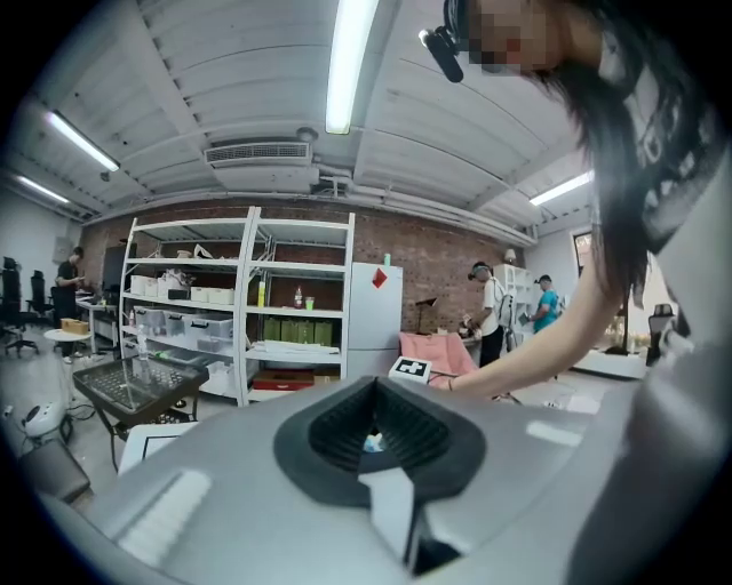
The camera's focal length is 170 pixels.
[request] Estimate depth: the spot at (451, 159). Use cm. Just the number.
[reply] 171.8
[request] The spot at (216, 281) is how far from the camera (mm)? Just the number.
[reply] 1864
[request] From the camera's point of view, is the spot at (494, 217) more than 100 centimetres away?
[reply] yes
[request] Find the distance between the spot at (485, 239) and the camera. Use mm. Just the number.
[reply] 2903
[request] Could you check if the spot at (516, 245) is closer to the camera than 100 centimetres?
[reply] no
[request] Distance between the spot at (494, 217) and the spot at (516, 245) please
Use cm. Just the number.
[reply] 98.6
